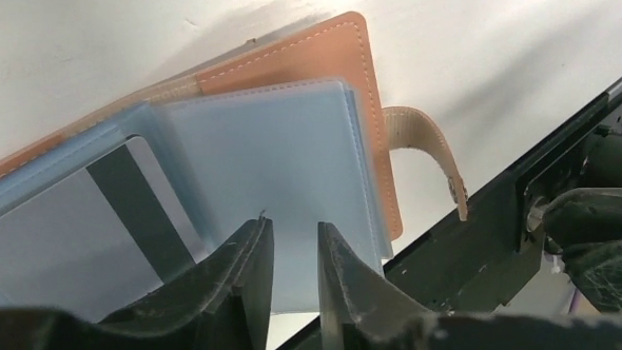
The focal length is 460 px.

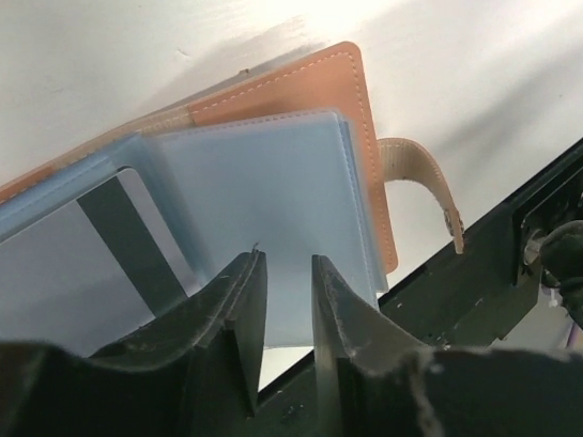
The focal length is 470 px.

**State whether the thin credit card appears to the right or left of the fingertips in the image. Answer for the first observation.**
Left.

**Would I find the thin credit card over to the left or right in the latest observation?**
Left.

